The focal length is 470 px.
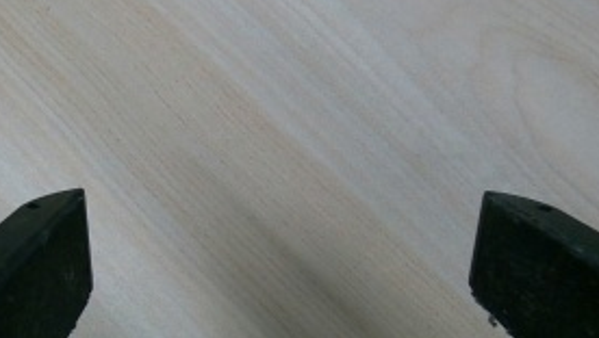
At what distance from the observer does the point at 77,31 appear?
0.156m

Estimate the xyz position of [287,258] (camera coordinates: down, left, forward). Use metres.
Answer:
(0.028, 0.004, 0.145)

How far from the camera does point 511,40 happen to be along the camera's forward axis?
0.160m

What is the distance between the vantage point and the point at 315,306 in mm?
143

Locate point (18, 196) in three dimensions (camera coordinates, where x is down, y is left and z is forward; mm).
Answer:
(9, 93, 146)

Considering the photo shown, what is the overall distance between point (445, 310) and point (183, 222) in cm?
8.4

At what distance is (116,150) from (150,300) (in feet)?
0.164

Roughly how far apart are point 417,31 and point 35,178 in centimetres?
13.4

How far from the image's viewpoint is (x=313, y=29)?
159mm

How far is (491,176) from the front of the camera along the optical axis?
0.152 m

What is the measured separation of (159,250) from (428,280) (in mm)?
83

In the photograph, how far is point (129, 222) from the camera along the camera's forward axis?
0.146 metres

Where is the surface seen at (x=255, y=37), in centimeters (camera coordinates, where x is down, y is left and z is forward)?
(-4.4, 1.5, 15.8)

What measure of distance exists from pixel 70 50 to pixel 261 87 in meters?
0.068

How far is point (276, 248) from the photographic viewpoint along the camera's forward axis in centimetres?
14.6

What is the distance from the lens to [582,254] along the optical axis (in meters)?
0.074

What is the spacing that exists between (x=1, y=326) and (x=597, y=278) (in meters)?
0.082

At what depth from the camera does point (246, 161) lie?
5.92 inches
